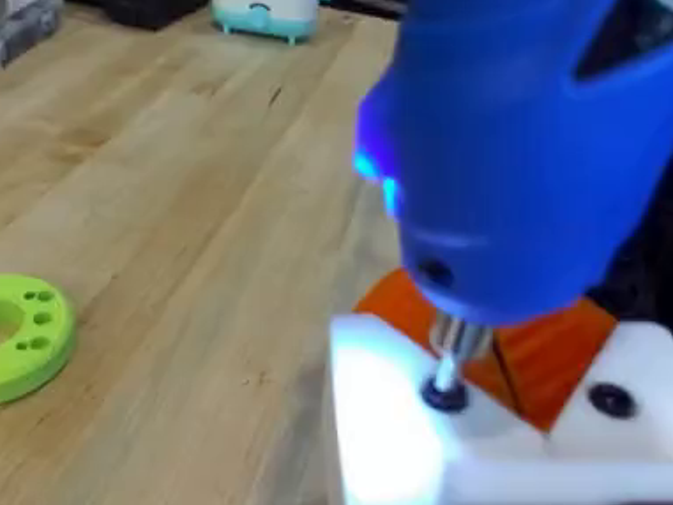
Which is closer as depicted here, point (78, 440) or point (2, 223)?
point (78, 440)

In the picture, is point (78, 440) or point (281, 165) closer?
point (78, 440)

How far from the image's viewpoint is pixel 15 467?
30.2cm

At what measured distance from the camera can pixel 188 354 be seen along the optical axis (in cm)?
37.3

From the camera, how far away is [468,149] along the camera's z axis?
0.081m

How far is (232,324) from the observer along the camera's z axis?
1.306ft

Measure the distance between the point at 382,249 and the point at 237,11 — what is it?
442 mm

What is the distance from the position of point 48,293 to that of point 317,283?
17.1 cm

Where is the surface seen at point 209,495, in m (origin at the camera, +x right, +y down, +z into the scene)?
(-0.061, 0.115, 0.306)

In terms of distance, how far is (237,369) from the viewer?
37.0cm

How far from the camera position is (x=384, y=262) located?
470 mm

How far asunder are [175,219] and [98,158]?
111 mm

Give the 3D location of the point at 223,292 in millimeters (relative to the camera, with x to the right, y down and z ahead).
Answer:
(-75, 26, 421)

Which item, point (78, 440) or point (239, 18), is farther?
point (239, 18)

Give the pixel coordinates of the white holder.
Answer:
(398, 440)

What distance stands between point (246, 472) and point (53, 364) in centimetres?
12.0

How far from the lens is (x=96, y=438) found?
32.1 centimetres

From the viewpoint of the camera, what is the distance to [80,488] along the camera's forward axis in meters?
0.298
